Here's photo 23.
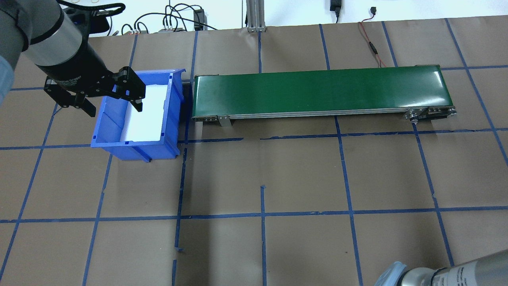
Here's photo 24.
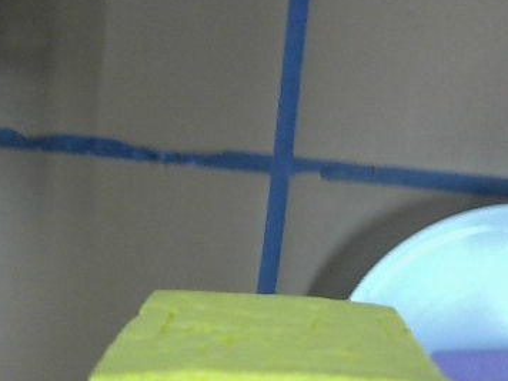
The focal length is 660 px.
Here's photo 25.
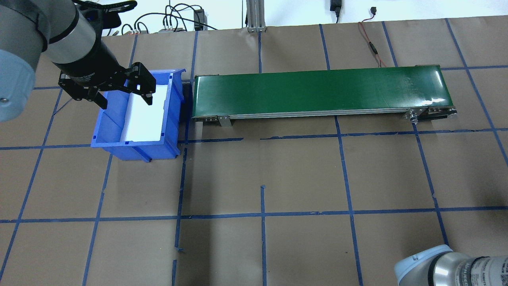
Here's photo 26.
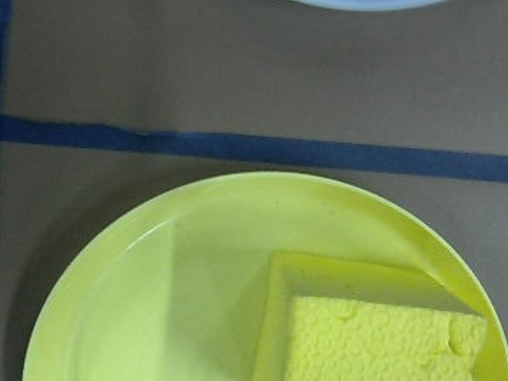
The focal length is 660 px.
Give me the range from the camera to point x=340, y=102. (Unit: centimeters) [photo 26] 25.3
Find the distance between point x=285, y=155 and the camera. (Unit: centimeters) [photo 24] 33.5
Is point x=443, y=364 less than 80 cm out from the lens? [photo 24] Yes.
